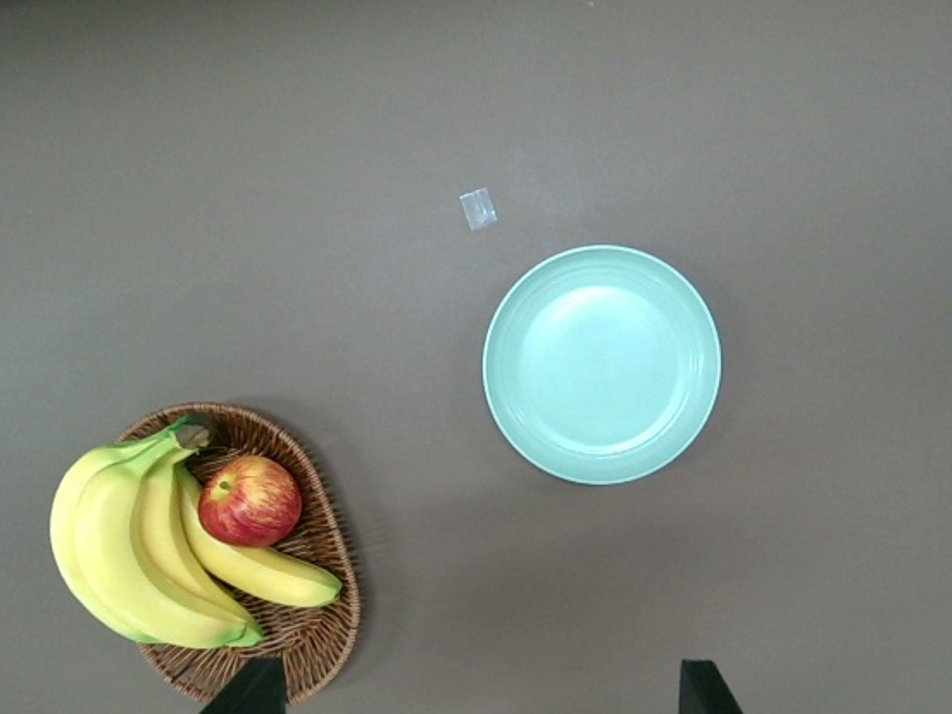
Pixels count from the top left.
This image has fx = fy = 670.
**How far does the camera sit from the pale green plate at column 604, row 363? Roughly is fine.**
573mm

**Before I do anything, I need to know how wide the pale green plate at column 604, row 363 is. Roughly is fine.**
198mm

**Give the 3D distance separating the pale green plate at column 604, row 363 and the wicker basket at column 321, row 621. Roughly is fine.**
337mm

